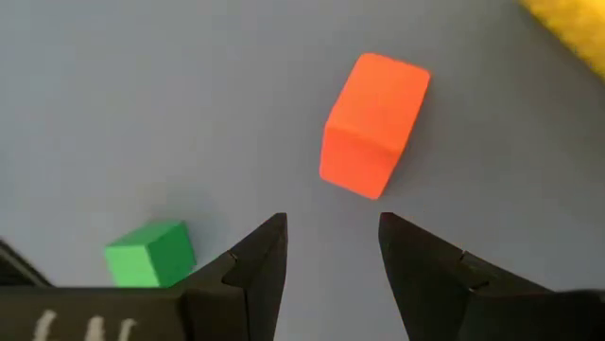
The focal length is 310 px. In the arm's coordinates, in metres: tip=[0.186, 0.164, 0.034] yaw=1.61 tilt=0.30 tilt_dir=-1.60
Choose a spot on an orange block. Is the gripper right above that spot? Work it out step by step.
Orange block: pixel (371, 123)
Where the gripper would land: (349, 187)
Gap right in the picture ≈ 0.008 m
Gap up in the picture ≈ 0.032 m
Picture right, in the arm's axes = (cos(yaw), sin(yaw)) = (cos(1.61), sin(1.61)) = (-0.039, 0.999)
Picture up, in the arm's axes = (-sin(yaw), cos(yaw)) = (-0.999, -0.039)
Move = gap right × picture right + gap up × picture up = 0.008 × (-0.039, 0.999) + 0.032 × (-0.999, -0.039) = (-0.032, 0.007) m
Target = tip + move = (0.186, 0.164) + (-0.032, 0.007) = (0.154, 0.171) m
Distance to move = √((-0.032)² + 0.007²) = 0.033 m
Lined up (within 0.02 m)? 0.033 ≥ 0.02, so no
